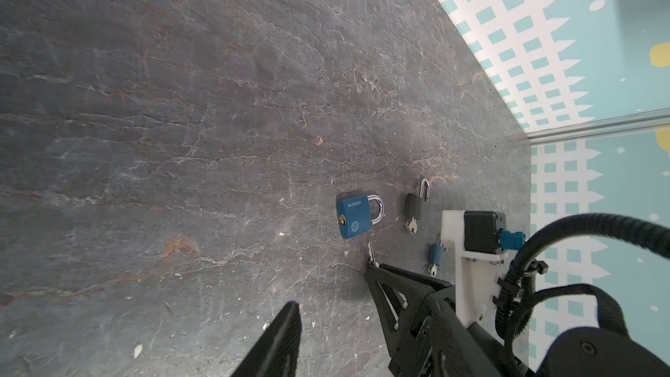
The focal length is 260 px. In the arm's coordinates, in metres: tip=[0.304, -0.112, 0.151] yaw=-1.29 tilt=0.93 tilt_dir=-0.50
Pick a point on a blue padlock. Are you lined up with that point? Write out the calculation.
Blue padlock: at (354, 216)
Going straight down, the gripper lands at: (232, 262)
Error right in the picture ≈ 0.110 m
Error up in the picture ≈ 0.032 m
Picture right, in the arm's axes = (cos(yaw), sin(yaw)) = (cos(-1.29), sin(-1.29)) = (0.277, -0.961)
Picture up, in the arm's axes = (-sin(yaw), cos(yaw)) = (0.961, 0.277)
Move = error right × picture right + error up × picture up = 0.110 × (0.277, -0.961) + 0.032 × (0.961, 0.277) = (0.061, -0.097) m
Target = tip + move = (0.304, -0.112) + (0.061, -0.097) = (0.365, -0.209) m
Distance to move = √(0.061² + (-0.097)²) = 0.115 m
Lined up (within 0.02 m)? 0.115 ≥ 0.02, so no
